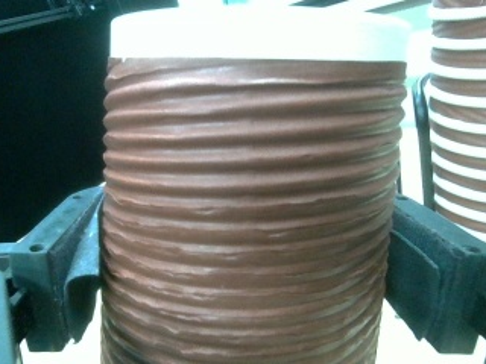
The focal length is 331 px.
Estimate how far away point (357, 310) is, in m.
0.069
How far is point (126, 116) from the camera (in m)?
0.063
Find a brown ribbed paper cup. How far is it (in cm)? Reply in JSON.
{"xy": [252, 211], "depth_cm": 5.7}
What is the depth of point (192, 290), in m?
0.061
